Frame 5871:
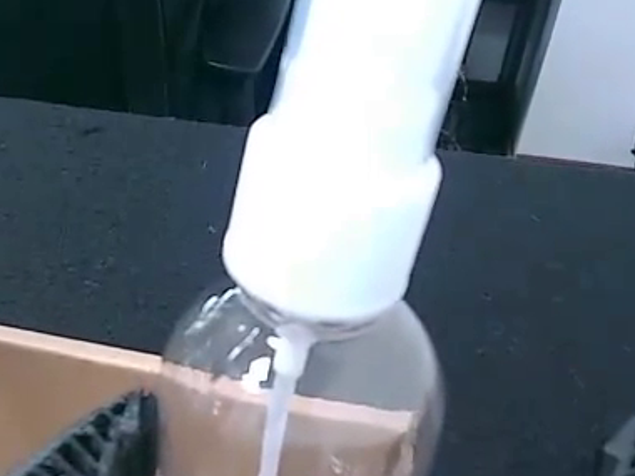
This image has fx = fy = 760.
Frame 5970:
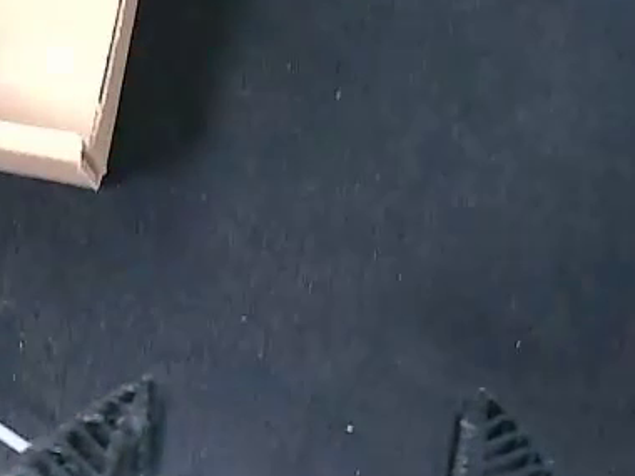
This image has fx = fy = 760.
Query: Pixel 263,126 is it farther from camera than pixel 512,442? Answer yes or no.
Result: Yes.
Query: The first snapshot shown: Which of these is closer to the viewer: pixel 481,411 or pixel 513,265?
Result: pixel 481,411
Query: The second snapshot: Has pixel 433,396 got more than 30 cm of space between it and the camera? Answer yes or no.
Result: No.
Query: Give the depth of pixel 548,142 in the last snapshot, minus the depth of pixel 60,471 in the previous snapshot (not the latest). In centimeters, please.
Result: 16
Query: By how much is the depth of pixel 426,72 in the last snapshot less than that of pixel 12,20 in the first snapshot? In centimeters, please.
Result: 32
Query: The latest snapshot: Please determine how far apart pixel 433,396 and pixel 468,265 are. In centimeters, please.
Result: 4
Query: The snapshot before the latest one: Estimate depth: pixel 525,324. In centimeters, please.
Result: 24
